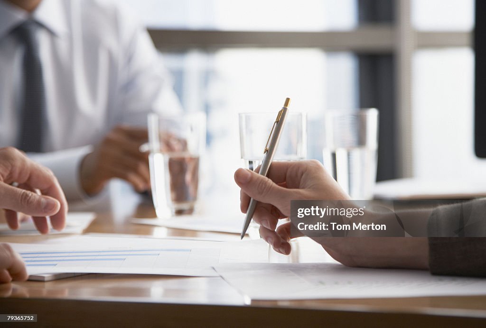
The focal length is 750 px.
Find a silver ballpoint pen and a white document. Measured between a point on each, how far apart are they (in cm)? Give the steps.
Silver ballpoint pen: at (268, 157), depth ~ 68.4 cm
White document: at (136, 255), depth ~ 68.9 cm
Difference across the image ~ 15.0 cm
Depth difference = 68.9 - 68.4 = 0.5 cm
Total distance = sqrt(difference across the image**2 + depth difference**2) = sqrt(15.0**2 + 0.5**2) = 15.0 cm
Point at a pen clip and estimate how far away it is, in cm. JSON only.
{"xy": [273, 129], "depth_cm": 69.9}
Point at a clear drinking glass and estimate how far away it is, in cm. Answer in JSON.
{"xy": [176, 161], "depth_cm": 98.7}
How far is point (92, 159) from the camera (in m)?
1.130
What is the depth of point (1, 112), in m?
1.278
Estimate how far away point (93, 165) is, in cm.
112.8
